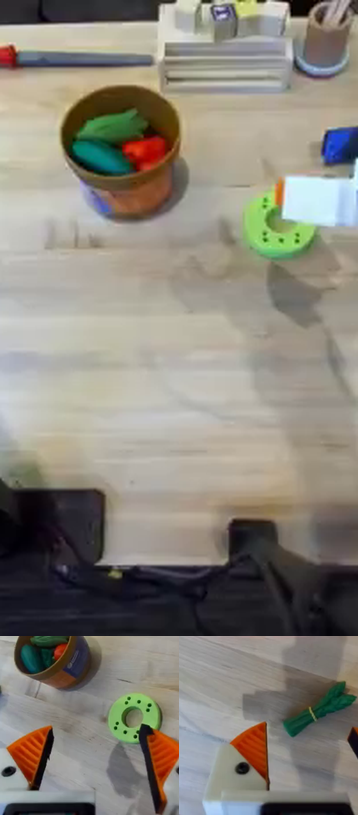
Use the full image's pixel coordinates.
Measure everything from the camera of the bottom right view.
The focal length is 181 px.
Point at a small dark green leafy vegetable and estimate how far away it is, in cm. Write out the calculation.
Pixel: (319, 709)
Edges: (287, 733), (344, 693)
Span in the image = sqrt((344 - 287)^2 + (733 - 693)^2) = 70 px
Actual span: about 9.3 cm
Depth = focal length * actual span / span in the image = 181 * 9.3 / 70 = 24.0 cm
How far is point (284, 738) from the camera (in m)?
0.28
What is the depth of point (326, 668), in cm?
23.3
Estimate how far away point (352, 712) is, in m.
0.25
